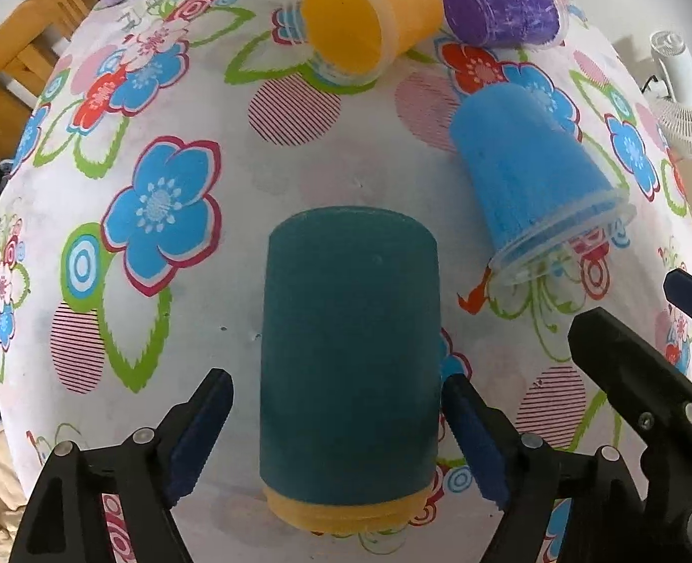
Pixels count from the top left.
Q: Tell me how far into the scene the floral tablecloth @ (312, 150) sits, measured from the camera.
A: 6.1 inches
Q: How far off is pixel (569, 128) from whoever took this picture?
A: 6.5 inches
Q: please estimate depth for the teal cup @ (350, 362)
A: 3.4 inches
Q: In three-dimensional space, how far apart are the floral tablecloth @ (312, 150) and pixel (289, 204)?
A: 1.3 inches
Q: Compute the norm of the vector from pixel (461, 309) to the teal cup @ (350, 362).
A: 3.2 inches
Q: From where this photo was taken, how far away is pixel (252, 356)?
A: 5.5 inches
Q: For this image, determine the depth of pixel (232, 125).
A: 6.1 inches
